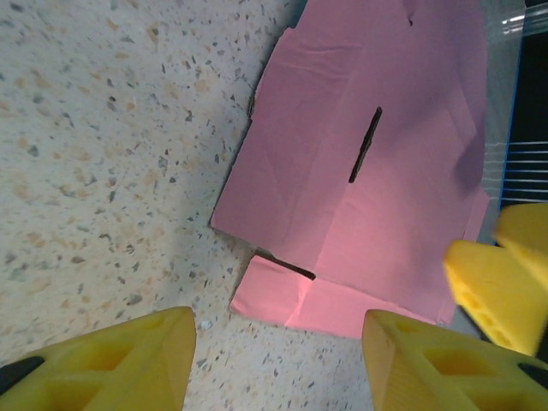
In this image, the depth of the point at (187, 44) is roughly 4.1 inches.
For the point at (297, 76) versus the point at (101, 47), closer to the camera is the point at (101, 47).
From the lens, the point at (157, 380) is about 2.7 inches away.
The point at (524, 16) appears at a camera distance of 24.5 inches.
